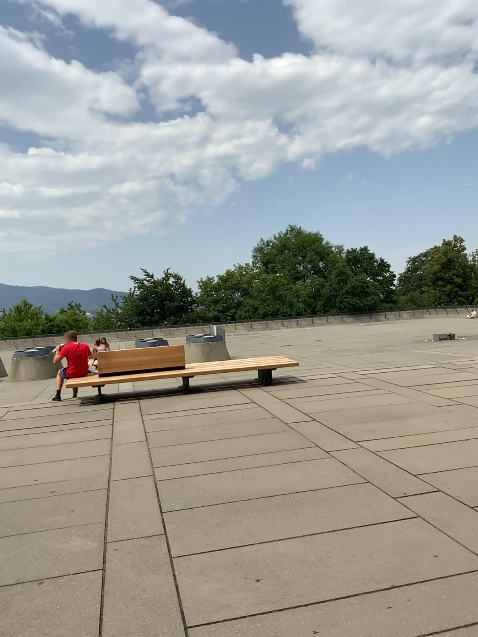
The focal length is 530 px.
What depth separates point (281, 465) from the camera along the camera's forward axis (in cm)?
480

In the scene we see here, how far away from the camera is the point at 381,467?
4555 mm

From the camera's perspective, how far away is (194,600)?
2740 mm

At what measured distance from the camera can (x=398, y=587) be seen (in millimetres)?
2729

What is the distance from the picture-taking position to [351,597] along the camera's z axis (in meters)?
2.67

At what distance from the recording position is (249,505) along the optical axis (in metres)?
3.93

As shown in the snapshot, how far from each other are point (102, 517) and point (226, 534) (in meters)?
1.01

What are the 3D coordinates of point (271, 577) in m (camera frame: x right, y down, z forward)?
(0.17, 1.43, 2.90)

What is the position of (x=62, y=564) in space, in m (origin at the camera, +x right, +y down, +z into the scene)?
(-1.07, 1.49, 3.19)

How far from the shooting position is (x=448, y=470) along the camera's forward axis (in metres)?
4.36

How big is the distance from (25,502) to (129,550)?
1344 mm

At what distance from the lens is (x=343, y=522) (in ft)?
11.6

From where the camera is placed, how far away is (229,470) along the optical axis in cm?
475

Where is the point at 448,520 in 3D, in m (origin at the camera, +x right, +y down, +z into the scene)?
(1.36, 1.33, 3.46)
